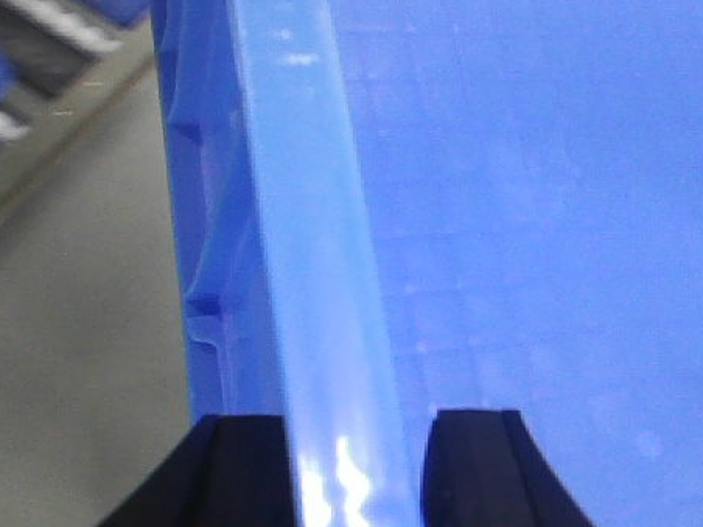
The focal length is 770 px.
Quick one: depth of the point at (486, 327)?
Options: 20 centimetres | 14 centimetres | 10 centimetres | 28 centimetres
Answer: 28 centimetres
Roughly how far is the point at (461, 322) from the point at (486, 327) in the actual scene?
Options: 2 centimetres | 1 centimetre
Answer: 1 centimetre
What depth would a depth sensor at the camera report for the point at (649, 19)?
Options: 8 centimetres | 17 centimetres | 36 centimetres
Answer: 36 centimetres
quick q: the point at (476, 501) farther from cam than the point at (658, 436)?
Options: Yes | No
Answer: No
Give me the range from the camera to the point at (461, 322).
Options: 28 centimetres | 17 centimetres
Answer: 28 centimetres
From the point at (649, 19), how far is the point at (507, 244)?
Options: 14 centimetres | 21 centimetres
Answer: 14 centimetres
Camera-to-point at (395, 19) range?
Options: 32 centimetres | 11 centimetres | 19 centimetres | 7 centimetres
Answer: 32 centimetres
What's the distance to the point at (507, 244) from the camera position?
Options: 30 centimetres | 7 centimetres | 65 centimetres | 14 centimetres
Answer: 30 centimetres
